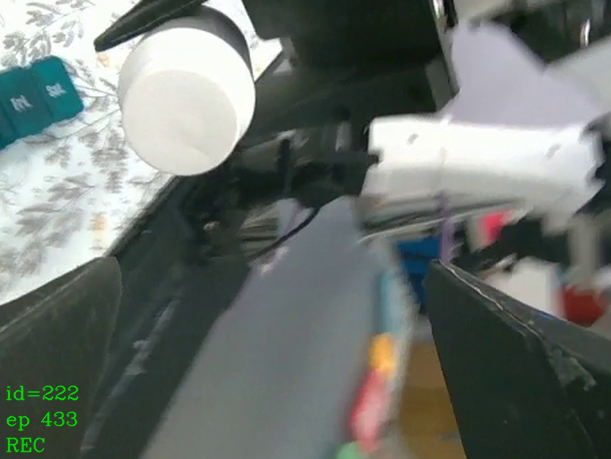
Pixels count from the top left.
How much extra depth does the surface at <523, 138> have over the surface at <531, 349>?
37.0 centimeters.

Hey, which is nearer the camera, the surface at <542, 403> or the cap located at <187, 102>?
The surface at <542, 403>.

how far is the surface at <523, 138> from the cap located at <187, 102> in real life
37.4 centimeters.

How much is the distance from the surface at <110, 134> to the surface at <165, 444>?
24.5 centimeters.

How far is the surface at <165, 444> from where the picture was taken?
41.1 centimeters.

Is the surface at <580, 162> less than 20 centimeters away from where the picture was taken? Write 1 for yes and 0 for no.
0

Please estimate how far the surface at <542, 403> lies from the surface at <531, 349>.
0.9 centimeters.

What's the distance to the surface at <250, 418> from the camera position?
52.3 centimeters.

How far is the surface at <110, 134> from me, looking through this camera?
39.0 centimeters.

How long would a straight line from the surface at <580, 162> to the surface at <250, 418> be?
38.2 centimeters.

